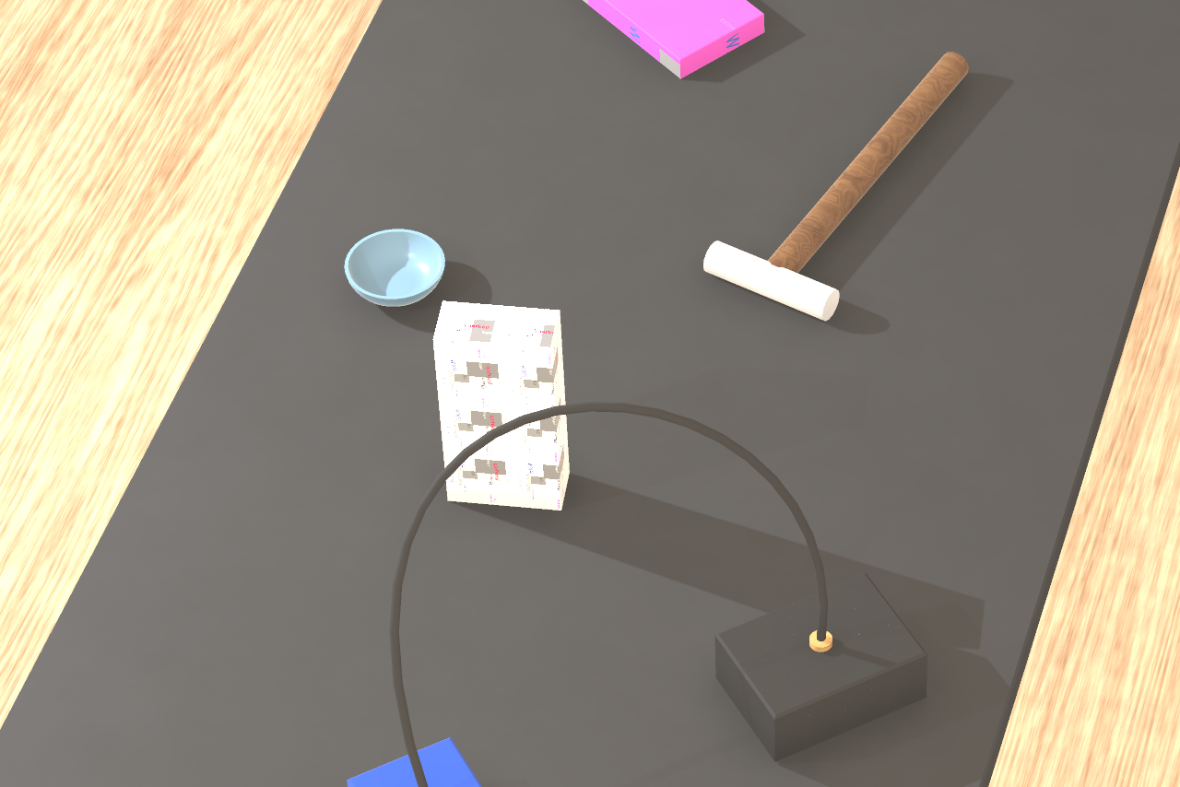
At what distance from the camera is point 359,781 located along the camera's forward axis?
287.8 cm

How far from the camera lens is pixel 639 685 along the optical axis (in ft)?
9.84

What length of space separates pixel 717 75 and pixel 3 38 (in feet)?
5.46

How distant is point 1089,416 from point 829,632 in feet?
1.12

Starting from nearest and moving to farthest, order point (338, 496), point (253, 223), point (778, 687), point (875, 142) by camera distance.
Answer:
point (778, 687) → point (338, 496) → point (875, 142) → point (253, 223)

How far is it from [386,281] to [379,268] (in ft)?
0.05

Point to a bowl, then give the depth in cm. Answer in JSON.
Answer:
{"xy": [395, 266], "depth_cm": 330.8}

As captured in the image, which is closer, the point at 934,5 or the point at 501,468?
the point at 501,468

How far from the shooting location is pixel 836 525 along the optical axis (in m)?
3.10

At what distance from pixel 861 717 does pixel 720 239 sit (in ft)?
1.71

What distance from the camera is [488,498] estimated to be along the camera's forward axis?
312.2 cm

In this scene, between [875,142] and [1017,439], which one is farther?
[875,142]

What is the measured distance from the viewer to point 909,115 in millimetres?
3380

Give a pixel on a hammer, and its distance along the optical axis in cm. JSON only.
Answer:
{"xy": [835, 205], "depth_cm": 331.0}

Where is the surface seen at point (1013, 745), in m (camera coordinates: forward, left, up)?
(4.095, -0.422, -0.351)

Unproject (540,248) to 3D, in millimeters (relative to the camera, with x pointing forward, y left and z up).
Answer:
(3322, 40, 117)

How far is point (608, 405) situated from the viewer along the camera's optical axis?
2.80 m

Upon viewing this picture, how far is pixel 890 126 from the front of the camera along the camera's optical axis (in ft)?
11.06

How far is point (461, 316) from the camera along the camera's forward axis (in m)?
3.02
